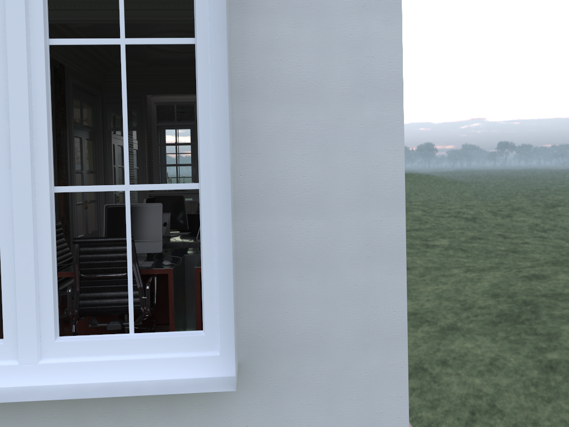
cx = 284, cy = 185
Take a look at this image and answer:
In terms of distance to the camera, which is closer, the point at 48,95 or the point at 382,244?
the point at 48,95

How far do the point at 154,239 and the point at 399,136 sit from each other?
2.71 meters

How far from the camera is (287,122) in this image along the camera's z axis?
1.98 m

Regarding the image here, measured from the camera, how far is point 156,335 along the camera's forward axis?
186 cm

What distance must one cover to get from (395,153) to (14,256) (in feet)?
4.94

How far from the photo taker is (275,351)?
2.00 m

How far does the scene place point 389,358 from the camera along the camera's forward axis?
2.03 m

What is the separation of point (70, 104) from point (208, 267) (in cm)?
491

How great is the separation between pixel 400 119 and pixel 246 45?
2.27 ft

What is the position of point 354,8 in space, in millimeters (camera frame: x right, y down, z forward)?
(282, -716, 1987)

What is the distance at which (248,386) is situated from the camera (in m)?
2.00

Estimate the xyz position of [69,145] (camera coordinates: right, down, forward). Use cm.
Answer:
(-260, -48, 596)

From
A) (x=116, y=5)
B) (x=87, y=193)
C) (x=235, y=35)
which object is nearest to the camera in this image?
(x=235, y=35)

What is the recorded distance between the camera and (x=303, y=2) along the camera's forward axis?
197 centimetres

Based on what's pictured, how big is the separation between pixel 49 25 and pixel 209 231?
4.21m

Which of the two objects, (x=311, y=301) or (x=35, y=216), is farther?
(x=311, y=301)

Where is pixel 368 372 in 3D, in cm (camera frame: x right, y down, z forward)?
(35, 77, 203)

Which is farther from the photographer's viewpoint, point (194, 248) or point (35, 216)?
point (194, 248)

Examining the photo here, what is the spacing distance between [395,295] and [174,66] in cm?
577

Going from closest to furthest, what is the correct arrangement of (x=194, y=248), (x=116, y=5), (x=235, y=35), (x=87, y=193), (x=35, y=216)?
(x=35, y=216)
(x=235, y=35)
(x=116, y=5)
(x=194, y=248)
(x=87, y=193)

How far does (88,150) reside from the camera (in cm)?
680

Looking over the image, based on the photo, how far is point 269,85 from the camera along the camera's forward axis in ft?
6.48

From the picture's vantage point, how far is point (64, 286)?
458cm
